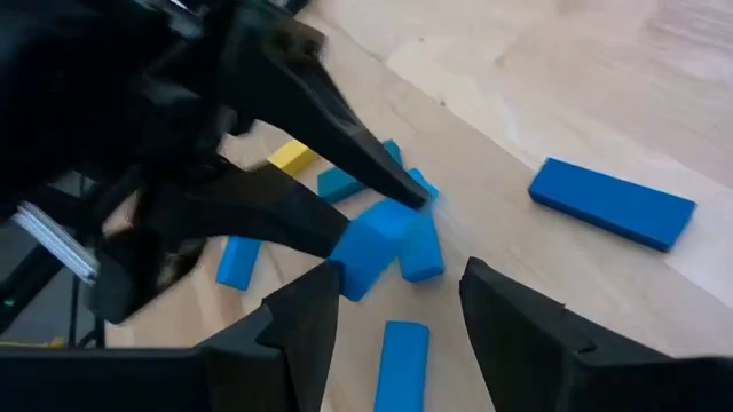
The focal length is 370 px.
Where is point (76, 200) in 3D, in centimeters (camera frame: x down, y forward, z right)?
(-1.2, 51.3, -41.0)

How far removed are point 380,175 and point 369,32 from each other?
30.9cm

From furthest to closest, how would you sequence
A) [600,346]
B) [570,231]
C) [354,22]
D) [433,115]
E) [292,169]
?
[354,22]
[292,169]
[433,115]
[570,231]
[600,346]

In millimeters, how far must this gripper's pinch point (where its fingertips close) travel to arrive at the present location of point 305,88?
65

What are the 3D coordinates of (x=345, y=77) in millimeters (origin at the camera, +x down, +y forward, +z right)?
(-133, 373, -23)

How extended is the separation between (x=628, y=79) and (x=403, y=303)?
197 mm

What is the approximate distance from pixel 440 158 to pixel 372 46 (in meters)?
0.167

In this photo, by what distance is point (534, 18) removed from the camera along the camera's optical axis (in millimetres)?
279

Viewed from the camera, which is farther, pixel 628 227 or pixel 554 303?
pixel 628 227

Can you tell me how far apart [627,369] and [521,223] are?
0.608 feet

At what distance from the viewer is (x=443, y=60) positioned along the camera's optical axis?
0.311m

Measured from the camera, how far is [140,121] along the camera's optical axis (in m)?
0.117

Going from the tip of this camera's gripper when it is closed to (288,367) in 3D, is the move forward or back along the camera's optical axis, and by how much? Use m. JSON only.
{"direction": "back", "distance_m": 0.051}

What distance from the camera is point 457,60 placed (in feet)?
0.996

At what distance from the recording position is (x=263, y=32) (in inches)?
4.26

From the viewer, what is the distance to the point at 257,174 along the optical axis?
15.7 cm

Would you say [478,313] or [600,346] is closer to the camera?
[600,346]

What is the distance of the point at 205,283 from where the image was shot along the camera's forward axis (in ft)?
1.170

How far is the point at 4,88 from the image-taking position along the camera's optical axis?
7.6 cm

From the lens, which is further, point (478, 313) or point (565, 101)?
point (565, 101)

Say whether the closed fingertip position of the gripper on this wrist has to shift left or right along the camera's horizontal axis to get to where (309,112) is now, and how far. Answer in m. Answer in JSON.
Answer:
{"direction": "left", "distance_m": 0.030}

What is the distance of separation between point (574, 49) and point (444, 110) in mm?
95

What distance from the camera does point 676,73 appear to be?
0.211 meters

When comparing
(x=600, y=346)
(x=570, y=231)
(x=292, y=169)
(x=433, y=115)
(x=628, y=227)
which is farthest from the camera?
(x=292, y=169)

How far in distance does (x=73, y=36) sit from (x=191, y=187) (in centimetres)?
5.5

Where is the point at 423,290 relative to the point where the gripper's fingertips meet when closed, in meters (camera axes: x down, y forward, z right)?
(0.034, 0.129, 0.025)

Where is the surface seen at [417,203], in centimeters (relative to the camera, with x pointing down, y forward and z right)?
(-0.2, 13.1, 1.7)
